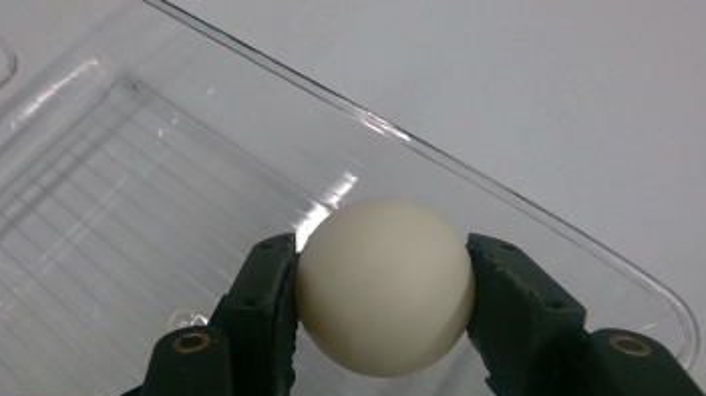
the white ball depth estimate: 8.4 centimeters
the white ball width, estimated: 3.7 centimeters
